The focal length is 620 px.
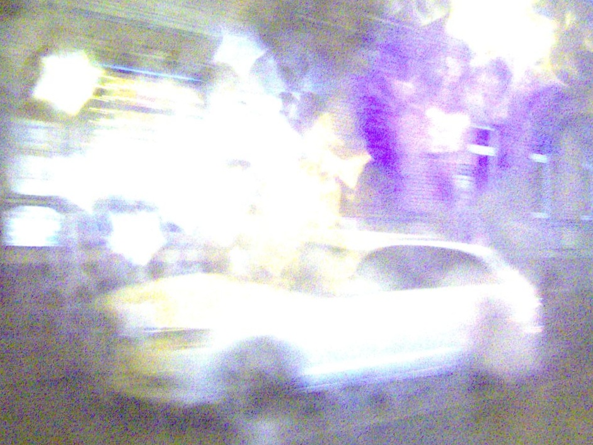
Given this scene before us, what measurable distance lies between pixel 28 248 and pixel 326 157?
578cm

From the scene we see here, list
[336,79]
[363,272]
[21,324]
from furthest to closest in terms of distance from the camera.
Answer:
[336,79] > [21,324] > [363,272]

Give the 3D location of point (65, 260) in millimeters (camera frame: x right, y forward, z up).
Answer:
(-3251, 8375, -517)

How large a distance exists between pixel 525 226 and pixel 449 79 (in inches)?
163

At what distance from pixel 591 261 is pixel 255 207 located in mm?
10691

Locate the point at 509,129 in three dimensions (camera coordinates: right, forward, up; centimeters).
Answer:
(483, 1547, 207)

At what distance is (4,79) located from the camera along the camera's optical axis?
7934 millimetres

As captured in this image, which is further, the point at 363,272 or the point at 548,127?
the point at 548,127

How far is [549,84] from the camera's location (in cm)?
1532

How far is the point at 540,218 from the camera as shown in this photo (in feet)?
53.3

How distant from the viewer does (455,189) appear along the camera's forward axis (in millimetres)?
13331

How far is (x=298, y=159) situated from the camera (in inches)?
460

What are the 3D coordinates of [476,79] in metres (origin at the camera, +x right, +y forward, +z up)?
(3.84, 14.43, 3.01)

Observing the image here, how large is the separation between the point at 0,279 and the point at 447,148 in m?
9.18

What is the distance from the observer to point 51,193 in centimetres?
830

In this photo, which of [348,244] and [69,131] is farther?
[69,131]

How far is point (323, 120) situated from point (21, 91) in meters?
5.59

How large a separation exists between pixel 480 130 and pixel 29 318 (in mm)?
11460

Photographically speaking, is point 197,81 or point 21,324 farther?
point 197,81

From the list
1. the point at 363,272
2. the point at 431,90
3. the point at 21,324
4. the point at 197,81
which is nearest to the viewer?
the point at 363,272

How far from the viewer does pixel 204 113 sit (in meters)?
10.1

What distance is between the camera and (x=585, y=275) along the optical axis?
17.4 meters

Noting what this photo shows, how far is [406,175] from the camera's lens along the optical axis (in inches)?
520
